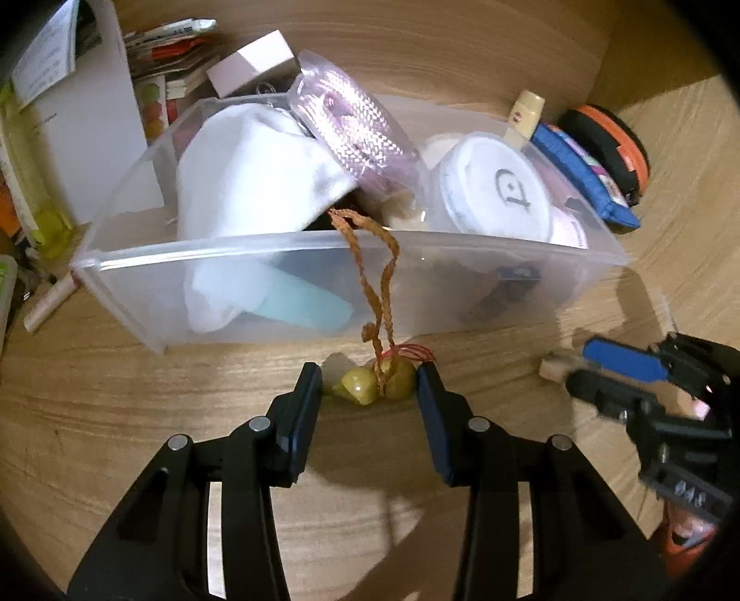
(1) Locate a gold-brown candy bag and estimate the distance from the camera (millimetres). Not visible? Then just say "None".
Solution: None
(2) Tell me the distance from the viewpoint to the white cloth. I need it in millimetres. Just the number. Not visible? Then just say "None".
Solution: 101
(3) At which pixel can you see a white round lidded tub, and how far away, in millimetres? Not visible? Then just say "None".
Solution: (495, 185), 106 millimeters
